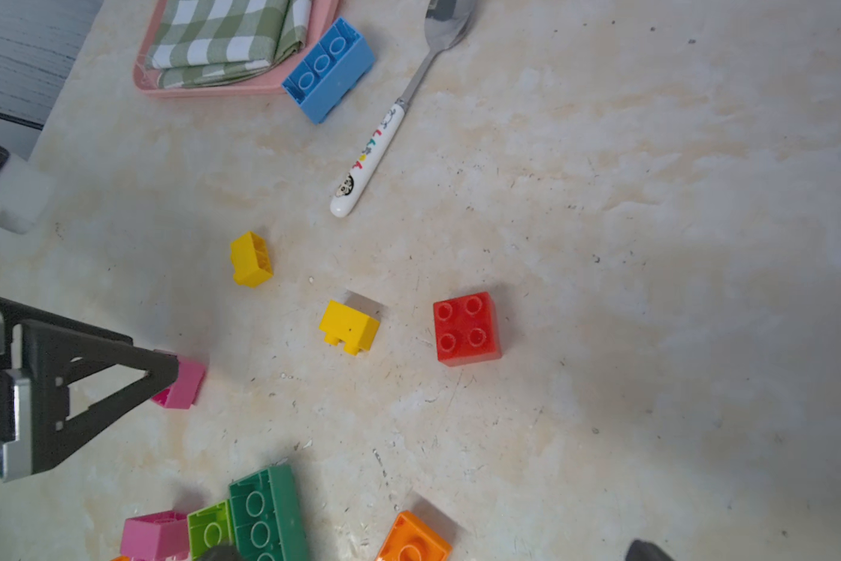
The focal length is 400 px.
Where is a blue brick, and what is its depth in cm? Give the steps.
Position in the image: (336, 62)
Edges: (298, 104), (361, 35)
Size in the image = sqrt((361 - 298)^2 + (104 - 35)^2) = 93 px
Actual size: about 6.4 cm
Distance from the camera = focal length * actual size / size in the image = 400 * 6.4 / 93 = 27.5 cm
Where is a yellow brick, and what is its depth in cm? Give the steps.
Position in the image: (348, 326)
Edges: (322, 318), (372, 340)
Size in the image = sqrt((372 - 322)^2 + (340 - 318)^2) = 55 px
Actual size: about 3.5 cm
Distance from the camera = focal length * actual size / size in the image = 400 * 3.5 / 55 = 25.5 cm
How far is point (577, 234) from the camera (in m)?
0.225
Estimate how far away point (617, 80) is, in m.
0.236
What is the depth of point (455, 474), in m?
0.220
